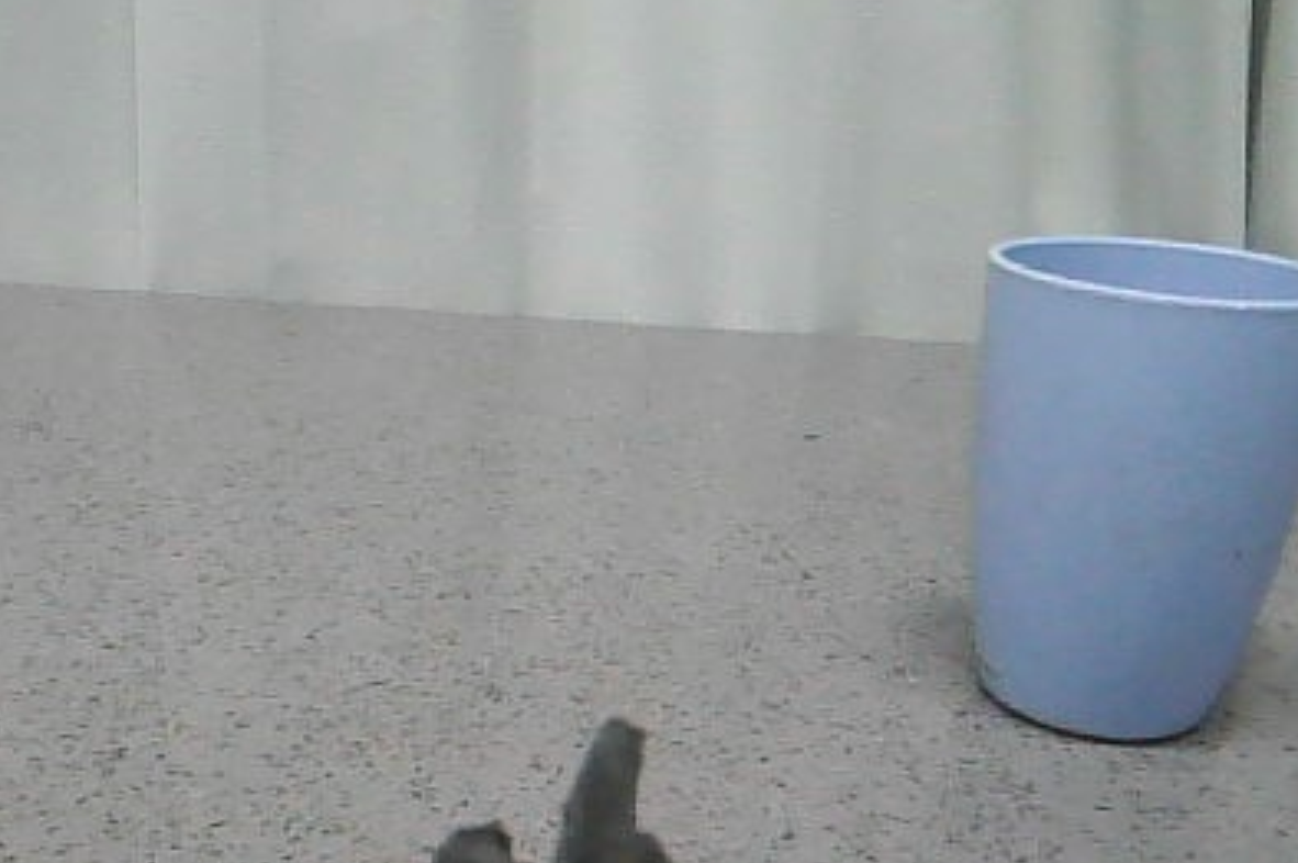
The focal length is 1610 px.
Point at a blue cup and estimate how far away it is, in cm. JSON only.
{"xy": [1154, 482], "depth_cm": 34.0}
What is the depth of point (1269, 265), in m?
0.377
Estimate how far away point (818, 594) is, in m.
0.453
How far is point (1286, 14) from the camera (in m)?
0.718
